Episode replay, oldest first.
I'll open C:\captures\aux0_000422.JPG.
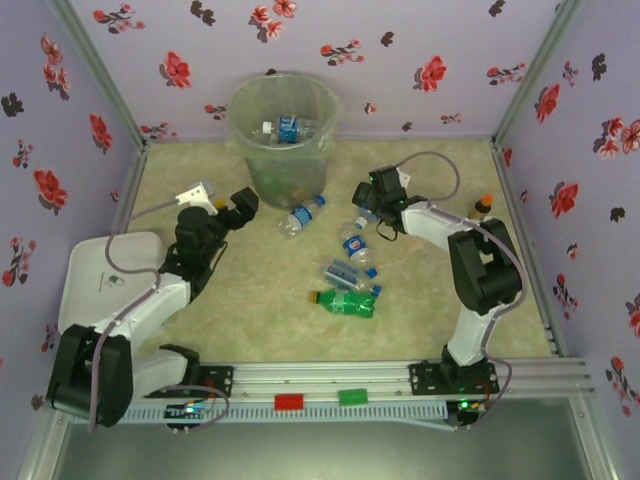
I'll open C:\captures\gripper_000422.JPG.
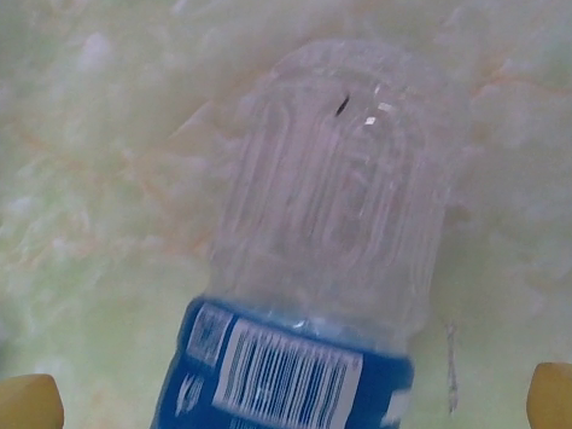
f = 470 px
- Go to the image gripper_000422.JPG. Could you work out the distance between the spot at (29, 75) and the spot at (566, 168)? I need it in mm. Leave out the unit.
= 245
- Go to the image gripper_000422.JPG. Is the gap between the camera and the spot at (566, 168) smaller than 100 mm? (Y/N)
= N.
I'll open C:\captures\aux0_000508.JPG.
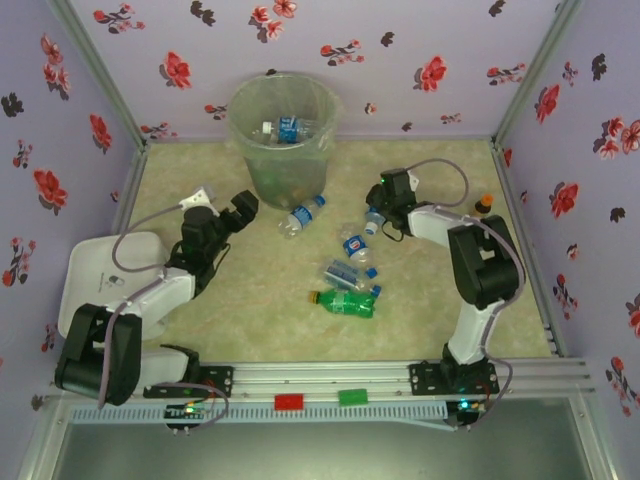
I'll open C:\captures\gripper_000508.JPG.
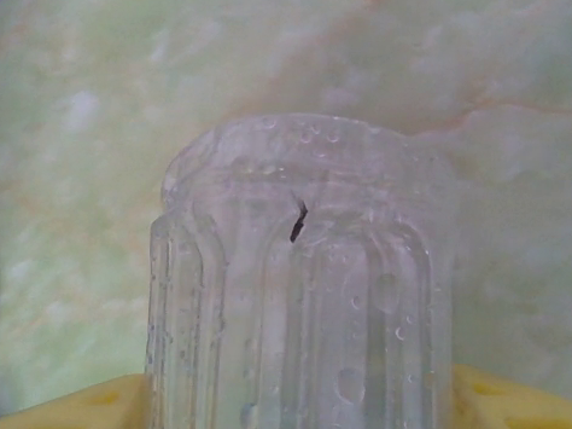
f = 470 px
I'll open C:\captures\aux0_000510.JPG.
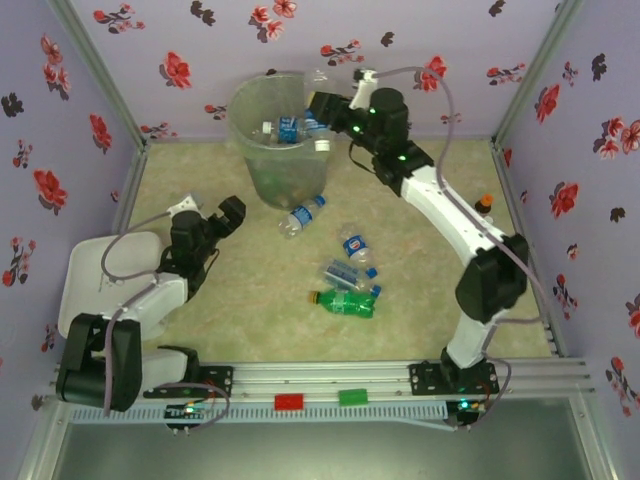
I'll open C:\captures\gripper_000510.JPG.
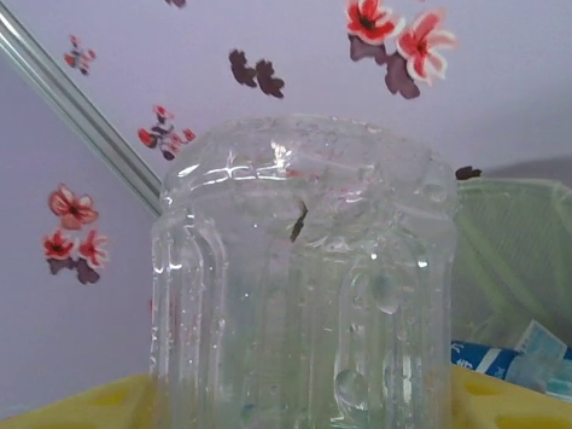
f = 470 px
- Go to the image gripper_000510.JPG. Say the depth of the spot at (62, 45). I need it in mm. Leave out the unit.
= 607
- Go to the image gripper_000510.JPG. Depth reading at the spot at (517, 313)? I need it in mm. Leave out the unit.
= 352
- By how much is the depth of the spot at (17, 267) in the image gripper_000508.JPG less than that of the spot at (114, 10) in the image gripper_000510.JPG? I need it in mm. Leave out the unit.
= 290
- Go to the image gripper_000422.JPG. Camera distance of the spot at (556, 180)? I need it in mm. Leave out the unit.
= 151
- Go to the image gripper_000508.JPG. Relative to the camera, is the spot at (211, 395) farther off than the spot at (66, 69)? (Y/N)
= N.
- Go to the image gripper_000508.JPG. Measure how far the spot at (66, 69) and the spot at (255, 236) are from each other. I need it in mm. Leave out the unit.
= 205
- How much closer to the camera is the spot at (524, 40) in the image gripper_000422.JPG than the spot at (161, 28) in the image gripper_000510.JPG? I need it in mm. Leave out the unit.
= 329
